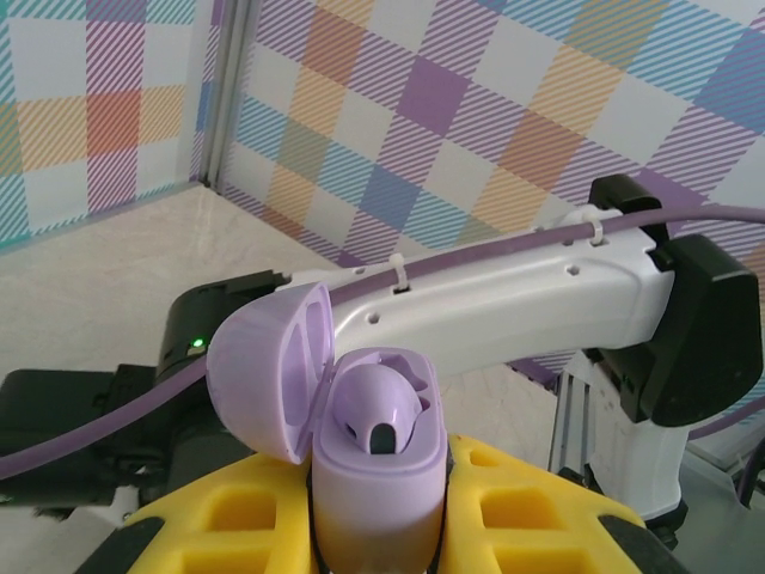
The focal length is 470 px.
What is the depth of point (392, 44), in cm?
68.6
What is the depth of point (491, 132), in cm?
68.4
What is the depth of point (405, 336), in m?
0.207
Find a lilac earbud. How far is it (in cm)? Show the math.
Position in the image: (375, 409)
Endpoints: (335, 392), (414, 424)
Span in pixels = √((414 - 335)² + (424 - 392)²) = 85 px
Actual span ≈ 1.3 cm
Depth = focal length × actual span / span in pixels = 470 × 1.3 / 85 = 7.2 cm
